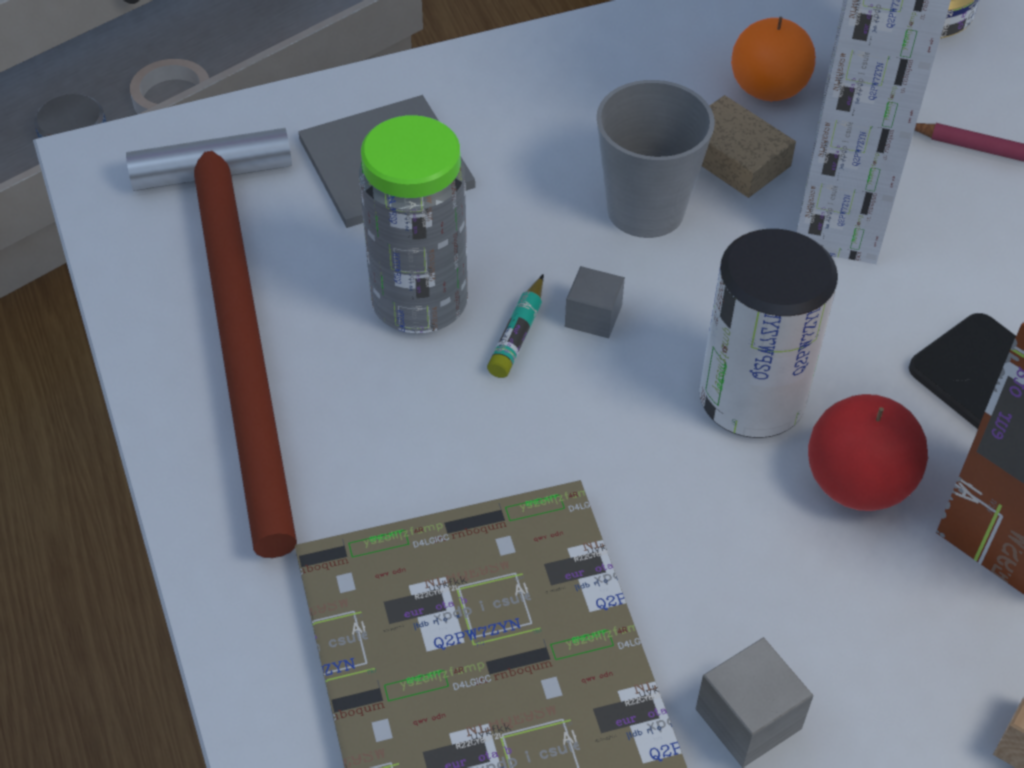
[request] Which is at a greater distance from the camera, the point at (399, 611) or the point at (737, 199)?
[reply] The point at (737, 199)
[request] Who's farther from the camera here, the jar located at (414, 223) or the cup located at (654, 131)?
[reply] The cup
[request] How far off is the cube located at (594, 302) from the point at (737, 199) (metres)?
[reply] Around 0.16 meters
[request] what is distance of the hammer located at (235, 310) to the camera
In metres, please.
[reply] Around 0.97 meters
[request] How far is the point at (639, 640) from where the picture was taken (metres)?
[reply] Around 0.85 meters
[request] Calculate the distance from the point at (597, 285) to the jar located at (414, 223). In metres, please.
[reply] Around 0.14 meters
[request] Does the point at (84, 755) appear deeper in the image than the cube located at (594, 302)? Answer yes or no.
[reply] Yes
